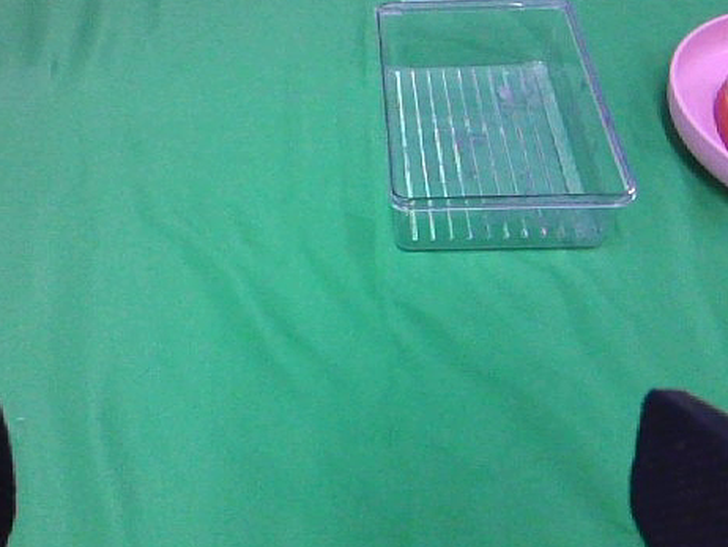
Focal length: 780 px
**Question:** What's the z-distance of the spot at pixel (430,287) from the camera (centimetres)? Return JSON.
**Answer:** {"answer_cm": 44.7}

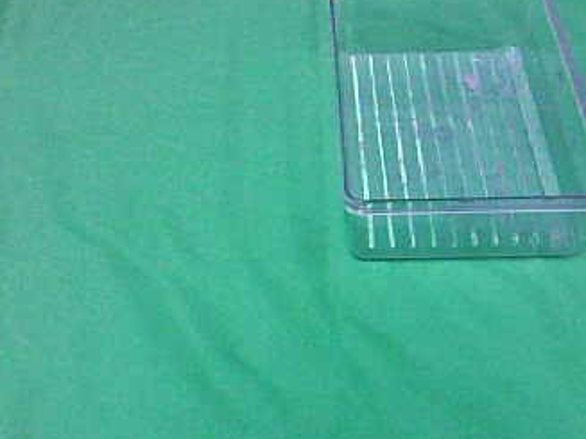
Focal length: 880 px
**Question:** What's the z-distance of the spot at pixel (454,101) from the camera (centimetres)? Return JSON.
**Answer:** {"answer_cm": 54.6}

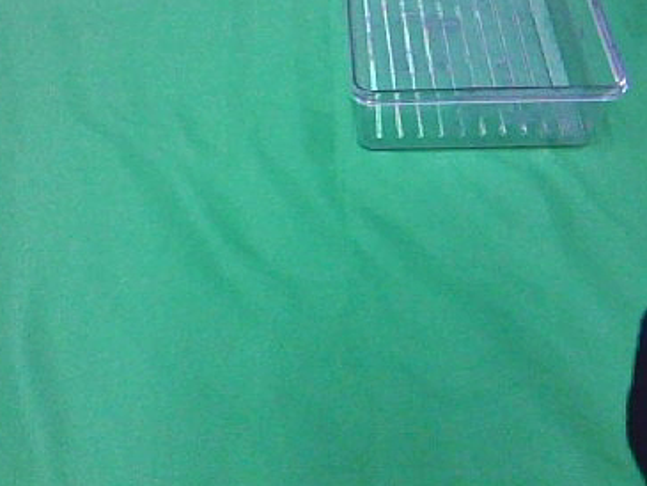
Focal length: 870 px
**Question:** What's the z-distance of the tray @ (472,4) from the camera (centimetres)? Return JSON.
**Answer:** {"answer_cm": 52.5}

